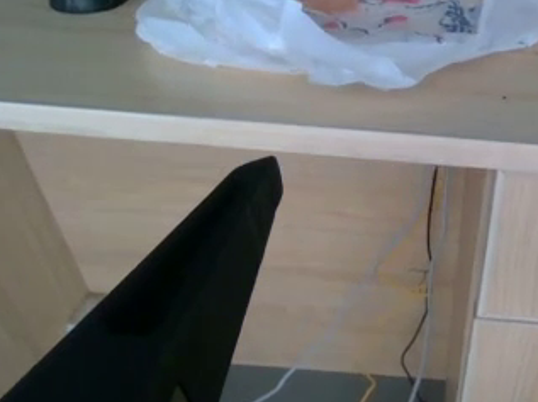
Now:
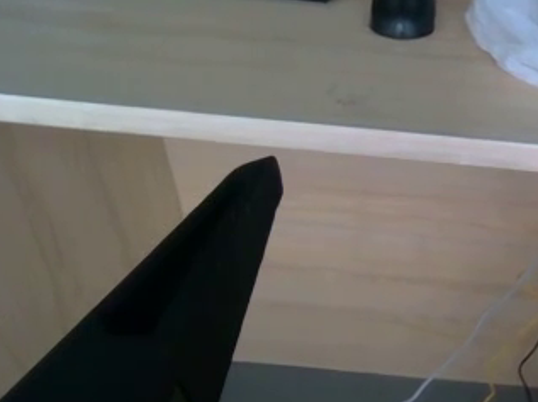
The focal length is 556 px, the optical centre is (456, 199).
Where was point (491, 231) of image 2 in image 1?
[352, 220]
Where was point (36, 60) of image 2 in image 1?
out of view
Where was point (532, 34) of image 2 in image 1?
[177, 4]
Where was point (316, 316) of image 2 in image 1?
hidden
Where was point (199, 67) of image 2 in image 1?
out of view
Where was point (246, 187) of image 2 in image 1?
on the gripper
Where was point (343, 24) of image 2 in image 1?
out of view
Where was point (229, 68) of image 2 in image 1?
out of view
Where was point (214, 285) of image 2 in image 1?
on the gripper
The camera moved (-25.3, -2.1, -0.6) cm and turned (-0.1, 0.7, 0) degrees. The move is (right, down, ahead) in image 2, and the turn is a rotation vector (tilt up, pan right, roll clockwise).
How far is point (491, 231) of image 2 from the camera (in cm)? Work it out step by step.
Match in image 1: (352, 220)
Lens distortion: small
Without the rotation = (352, 220) rotated by (0.1, -0.7, 0) degrees = (345, 219)
Disparity in x = 345 - 491 = -146 px
Pixels from centre = 345 - 456 = -111 px
Depth = (focal length × move right - pixels from centre × move ahead) / disparity = (556 × (-25.3) - (-111) × (-0.6)) / (-146) = (-14066.8 - 66.6) / (-146) = -14133.4 / (-146) = 96.8 cm
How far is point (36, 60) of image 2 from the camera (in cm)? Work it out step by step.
Match in image 1: out of view, so can't triangulate
Depth ≈ 35.6 cm
